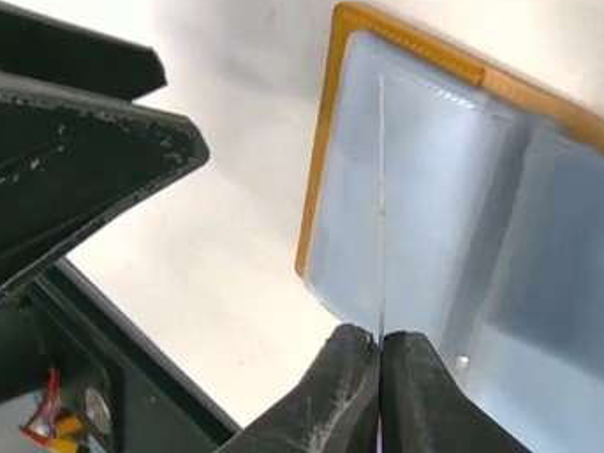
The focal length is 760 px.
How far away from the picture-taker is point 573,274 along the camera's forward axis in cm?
18.4

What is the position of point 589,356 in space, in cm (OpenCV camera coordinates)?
(7.4, 3.3, 18.6)

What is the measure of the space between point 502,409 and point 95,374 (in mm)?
320

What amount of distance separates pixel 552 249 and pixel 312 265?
0.316ft

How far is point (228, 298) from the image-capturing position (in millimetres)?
344

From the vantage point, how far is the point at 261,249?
31.2 cm

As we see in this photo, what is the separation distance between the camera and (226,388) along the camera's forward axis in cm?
36.5

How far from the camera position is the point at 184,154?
0.21 m

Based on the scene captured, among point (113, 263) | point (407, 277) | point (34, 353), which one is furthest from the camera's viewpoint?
point (34, 353)

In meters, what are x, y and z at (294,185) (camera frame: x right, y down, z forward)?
(-0.002, -0.015, 0.284)

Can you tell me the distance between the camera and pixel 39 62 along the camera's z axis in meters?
0.25

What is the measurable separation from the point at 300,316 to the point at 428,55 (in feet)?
0.41

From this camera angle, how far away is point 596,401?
0.19m

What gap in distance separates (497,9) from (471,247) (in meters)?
0.06

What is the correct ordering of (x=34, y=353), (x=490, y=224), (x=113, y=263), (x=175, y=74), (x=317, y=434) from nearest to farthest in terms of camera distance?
(x=317, y=434), (x=490, y=224), (x=175, y=74), (x=113, y=263), (x=34, y=353)

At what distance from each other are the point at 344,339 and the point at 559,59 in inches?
3.84

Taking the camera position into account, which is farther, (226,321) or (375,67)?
(226,321)

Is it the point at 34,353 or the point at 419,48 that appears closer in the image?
the point at 419,48

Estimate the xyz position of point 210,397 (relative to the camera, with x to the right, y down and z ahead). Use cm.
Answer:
(-4.5, 8.7, 39.4)

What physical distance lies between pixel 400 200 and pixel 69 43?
11.9 cm

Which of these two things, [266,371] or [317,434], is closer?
[317,434]

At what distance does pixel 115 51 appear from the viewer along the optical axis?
26.1 cm

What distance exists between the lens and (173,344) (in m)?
0.40
